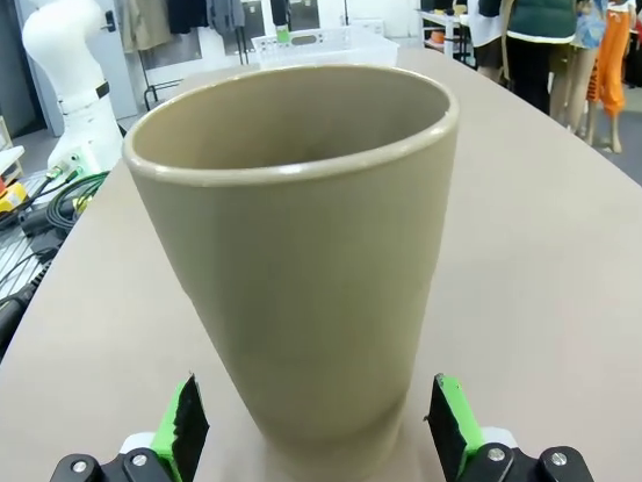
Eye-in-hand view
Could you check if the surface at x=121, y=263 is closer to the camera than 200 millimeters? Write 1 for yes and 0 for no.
0
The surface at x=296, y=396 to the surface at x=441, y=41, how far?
3118 millimeters
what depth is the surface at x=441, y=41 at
2720 millimeters
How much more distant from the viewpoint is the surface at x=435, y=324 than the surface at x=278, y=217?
168 millimeters
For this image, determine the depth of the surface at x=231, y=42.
3621 millimeters
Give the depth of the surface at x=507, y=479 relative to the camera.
80 millimeters
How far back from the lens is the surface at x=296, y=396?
122 millimeters
